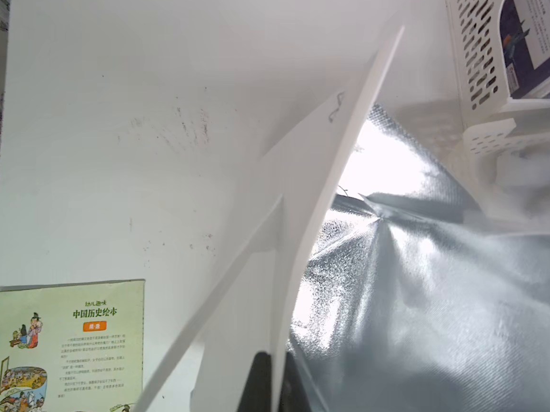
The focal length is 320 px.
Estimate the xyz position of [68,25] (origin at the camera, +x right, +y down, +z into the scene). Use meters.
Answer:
(-0.322, -0.264, 0.481)

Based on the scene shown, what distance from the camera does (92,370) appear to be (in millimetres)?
401

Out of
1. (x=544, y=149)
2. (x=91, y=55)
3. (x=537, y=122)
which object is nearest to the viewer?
(x=537, y=122)

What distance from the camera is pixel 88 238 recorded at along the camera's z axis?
43.0cm

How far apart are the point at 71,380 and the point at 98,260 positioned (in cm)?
13.4

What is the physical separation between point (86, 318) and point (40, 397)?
0.095 metres

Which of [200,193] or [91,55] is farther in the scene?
[91,55]

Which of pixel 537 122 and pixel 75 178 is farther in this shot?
pixel 75 178

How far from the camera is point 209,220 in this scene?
1.404 feet

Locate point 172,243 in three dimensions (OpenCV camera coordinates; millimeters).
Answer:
(-136, 45, 425)

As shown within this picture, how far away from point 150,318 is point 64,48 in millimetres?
399

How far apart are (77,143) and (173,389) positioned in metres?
0.335

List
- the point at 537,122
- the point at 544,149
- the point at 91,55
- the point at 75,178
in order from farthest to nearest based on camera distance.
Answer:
the point at 91,55, the point at 75,178, the point at 544,149, the point at 537,122

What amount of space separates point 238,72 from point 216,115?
0.071 m

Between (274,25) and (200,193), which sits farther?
(274,25)

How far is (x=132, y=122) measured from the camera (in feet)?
1.485

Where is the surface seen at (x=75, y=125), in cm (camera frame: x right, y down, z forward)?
(-28.8, -11.0, 45.4)

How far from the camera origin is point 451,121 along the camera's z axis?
44.3cm

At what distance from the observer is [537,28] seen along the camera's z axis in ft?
1.106

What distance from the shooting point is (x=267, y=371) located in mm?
86

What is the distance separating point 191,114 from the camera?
1.485 ft

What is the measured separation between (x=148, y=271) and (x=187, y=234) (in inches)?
2.60

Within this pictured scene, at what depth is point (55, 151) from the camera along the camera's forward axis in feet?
1.473
